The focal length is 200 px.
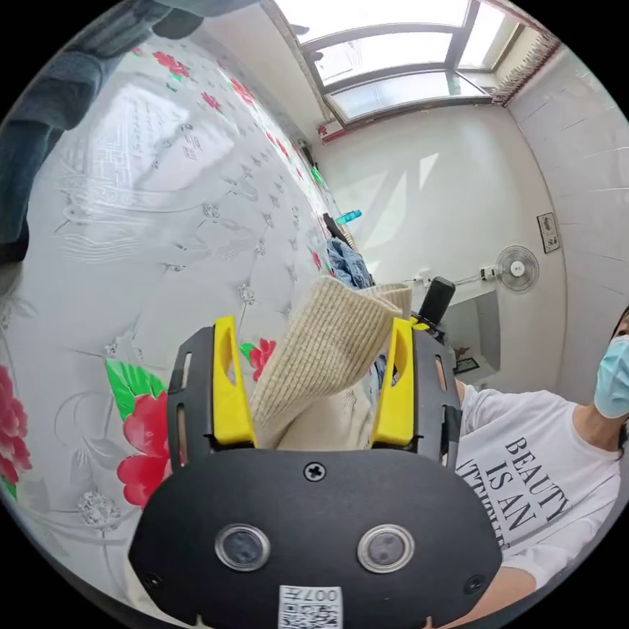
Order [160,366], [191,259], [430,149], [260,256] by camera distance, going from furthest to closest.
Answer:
[430,149] > [260,256] > [191,259] > [160,366]

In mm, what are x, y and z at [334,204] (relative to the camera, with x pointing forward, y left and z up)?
(1994, -211, 1173)

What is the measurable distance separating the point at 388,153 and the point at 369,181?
0.398 metres

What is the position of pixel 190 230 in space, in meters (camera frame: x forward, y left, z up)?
(0.264, 0.191, 0.128)

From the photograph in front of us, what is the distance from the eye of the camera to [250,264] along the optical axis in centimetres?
38.7

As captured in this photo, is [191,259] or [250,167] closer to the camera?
[191,259]

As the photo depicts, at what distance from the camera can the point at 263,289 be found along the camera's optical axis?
0.400 meters

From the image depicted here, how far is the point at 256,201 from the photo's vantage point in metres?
0.486

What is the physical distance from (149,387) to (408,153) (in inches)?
102.14

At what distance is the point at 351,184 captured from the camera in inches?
77.76

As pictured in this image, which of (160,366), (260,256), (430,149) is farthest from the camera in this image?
(430,149)

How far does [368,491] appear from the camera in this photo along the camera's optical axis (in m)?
0.040

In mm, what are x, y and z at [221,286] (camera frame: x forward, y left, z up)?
(297, 145, 44)

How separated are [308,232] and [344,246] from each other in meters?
0.292

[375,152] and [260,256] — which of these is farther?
[375,152]

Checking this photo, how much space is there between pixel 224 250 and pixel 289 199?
550mm

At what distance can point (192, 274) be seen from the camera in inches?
9.91

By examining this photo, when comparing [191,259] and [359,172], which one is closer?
[191,259]

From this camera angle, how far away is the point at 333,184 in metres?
2.034

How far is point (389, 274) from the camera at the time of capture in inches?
84.41

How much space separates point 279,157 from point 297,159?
0.523m

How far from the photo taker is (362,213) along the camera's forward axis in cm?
204.5

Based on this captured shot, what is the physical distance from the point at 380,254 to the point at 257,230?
193.1 centimetres
